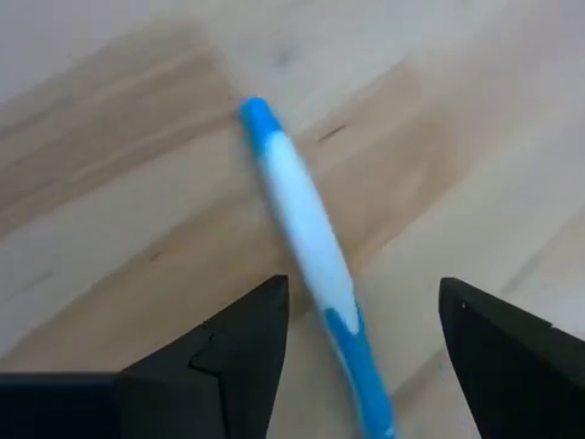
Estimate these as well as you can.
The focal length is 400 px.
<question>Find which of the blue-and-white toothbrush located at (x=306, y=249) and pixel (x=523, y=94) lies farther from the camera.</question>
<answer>pixel (x=523, y=94)</answer>
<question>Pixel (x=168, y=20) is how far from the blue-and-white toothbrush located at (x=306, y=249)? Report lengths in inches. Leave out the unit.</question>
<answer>2.7</answer>
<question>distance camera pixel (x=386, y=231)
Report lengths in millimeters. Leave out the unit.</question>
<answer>125</answer>
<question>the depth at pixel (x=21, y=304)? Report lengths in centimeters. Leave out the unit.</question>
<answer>10.0</answer>
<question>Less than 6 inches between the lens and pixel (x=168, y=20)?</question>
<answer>yes</answer>
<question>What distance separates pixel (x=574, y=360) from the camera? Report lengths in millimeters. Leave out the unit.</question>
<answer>58</answer>
